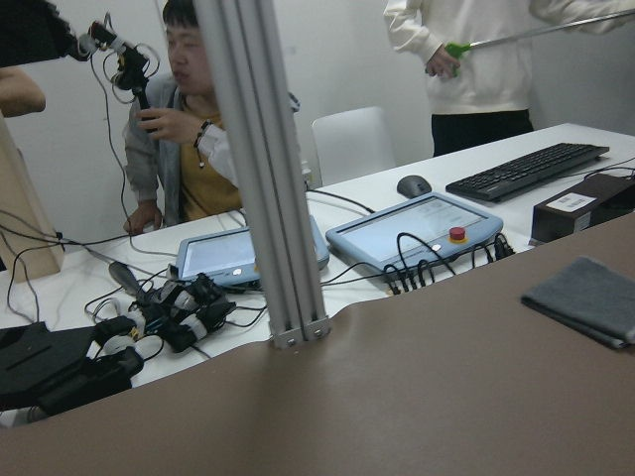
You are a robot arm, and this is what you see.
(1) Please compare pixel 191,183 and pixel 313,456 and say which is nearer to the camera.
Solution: pixel 313,456
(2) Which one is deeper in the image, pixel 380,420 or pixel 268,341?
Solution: pixel 268,341
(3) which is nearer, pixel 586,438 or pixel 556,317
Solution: pixel 586,438
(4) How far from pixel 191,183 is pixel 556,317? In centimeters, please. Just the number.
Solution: 115.0
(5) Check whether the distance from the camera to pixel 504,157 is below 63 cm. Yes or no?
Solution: No.
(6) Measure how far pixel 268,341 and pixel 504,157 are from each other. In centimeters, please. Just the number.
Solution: 102.0
